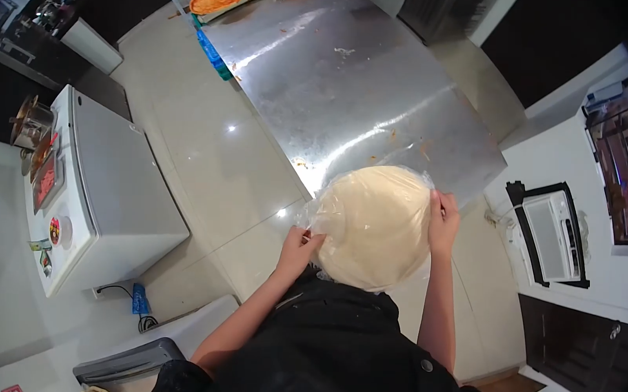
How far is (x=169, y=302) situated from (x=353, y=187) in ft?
4.873

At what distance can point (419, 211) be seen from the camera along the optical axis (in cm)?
41.8

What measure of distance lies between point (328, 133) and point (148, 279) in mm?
1501

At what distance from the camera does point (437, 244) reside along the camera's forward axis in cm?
37.0

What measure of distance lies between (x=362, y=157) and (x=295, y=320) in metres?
0.406

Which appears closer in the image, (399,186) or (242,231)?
(399,186)

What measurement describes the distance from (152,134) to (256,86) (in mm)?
1286

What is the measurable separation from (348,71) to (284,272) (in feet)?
1.862

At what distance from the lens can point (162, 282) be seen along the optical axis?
1.266m

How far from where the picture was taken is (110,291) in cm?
102.2

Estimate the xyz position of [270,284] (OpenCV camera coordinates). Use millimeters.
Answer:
(-72, 145, 375)

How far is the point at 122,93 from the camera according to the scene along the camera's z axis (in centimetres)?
134.8

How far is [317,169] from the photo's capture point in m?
0.580

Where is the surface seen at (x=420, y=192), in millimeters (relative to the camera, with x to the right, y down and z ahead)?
(193, -10, 408)

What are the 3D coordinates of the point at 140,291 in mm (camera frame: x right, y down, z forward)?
(-1184, 633, 1235)

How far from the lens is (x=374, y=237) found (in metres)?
0.431

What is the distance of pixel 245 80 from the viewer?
0.627 metres

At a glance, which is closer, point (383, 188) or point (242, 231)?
point (383, 188)

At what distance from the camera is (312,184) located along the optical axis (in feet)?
1.888

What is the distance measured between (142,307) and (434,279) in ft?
5.615
